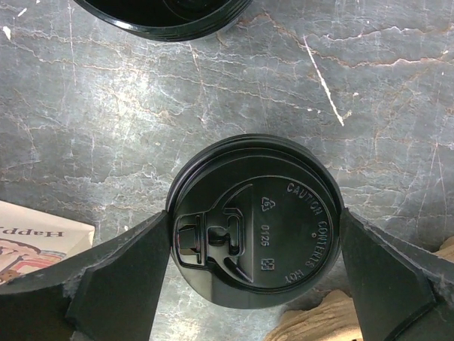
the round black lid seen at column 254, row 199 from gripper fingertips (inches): 0.5
